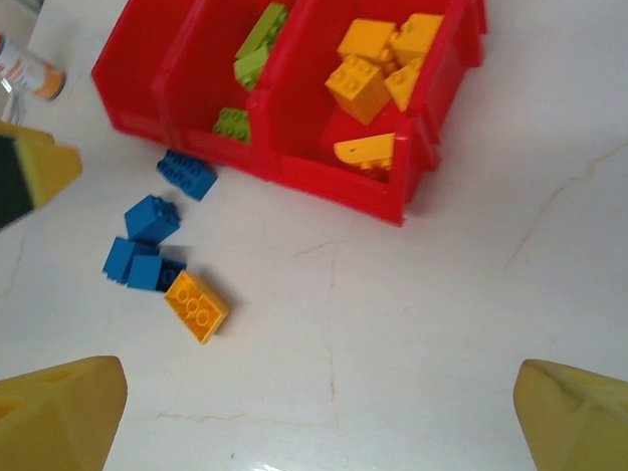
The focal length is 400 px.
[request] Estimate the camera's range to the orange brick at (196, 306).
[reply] 14 inches
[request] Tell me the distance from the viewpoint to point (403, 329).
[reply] 11 inches
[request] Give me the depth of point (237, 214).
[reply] 15 inches
